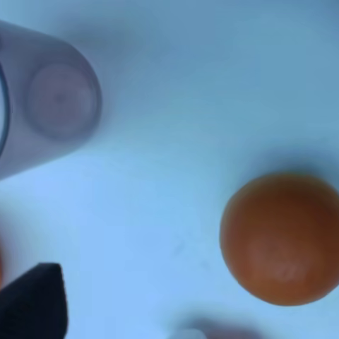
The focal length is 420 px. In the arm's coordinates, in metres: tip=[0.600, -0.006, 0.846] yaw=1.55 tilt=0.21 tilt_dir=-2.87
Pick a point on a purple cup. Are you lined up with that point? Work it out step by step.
Purple cup: at (39, 99)
Spot straight below the gripper: (234, 204)
Offset right in the image ≈ -0.071 m
Offset up in the image ≈ 0.050 m
Image right, in the arm's axes = (cos(yaw), sin(yaw)) = (cos(1.55), sin(1.55)) = (0.021, 1.000)
Image up, in the arm's axes = (-sin(yaw), cos(yaw)) = (-1.000, 0.021)
Move = offset right × image right + offset up × image up = -0.071 × (0.021, 1.000) + 0.050 × (-1.000, 0.021) = (-0.051, -0.070) m
New position = tip + move = (0.600, -0.006) + (-0.051, -0.070) = (0.549, -0.076) m
Distance to move = √((-0.051)² + (-0.070)²) = 0.087 m
Lined up (within 0.02 m)? 0.087 ≥ 0.02, so no
